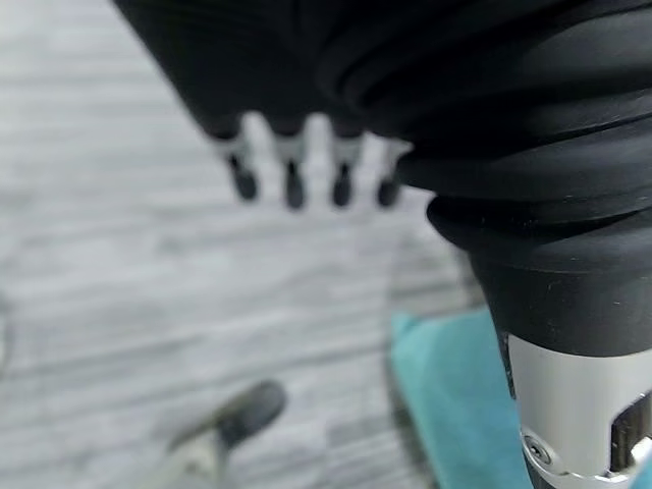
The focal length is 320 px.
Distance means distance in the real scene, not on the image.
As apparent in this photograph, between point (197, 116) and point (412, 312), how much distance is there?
55.5 cm

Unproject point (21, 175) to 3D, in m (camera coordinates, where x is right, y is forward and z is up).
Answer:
(-0.546, 0.557, 0.153)

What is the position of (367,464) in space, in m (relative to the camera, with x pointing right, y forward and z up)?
(0.054, 0.510, -0.321)

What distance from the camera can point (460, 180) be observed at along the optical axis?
69mm

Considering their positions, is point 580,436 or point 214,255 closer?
point 580,436

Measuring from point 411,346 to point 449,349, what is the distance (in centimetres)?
6.6

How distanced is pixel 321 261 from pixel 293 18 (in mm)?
538

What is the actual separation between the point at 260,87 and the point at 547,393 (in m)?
0.125

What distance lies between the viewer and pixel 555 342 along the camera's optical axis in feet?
0.298

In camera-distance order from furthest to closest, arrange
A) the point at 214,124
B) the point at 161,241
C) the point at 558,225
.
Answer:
the point at 161,241 > the point at 214,124 > the point at 558,225

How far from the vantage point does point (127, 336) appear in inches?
20.19

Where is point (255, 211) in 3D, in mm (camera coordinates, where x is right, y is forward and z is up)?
(-149, 610, 99)

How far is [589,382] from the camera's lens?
9.1 cm

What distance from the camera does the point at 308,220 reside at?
62.2cm

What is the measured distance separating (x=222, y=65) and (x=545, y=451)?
0.555 feet

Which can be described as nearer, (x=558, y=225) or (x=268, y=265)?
(x=558, y=225)

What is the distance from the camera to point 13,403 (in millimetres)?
460

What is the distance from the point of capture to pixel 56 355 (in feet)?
1.601

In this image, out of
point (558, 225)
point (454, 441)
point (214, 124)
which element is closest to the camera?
point (558, 225)

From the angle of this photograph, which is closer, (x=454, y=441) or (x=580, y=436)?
(x=580, y=436)

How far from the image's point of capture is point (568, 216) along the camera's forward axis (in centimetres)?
6.5

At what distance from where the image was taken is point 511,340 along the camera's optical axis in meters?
0.104

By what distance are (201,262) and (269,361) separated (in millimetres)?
212
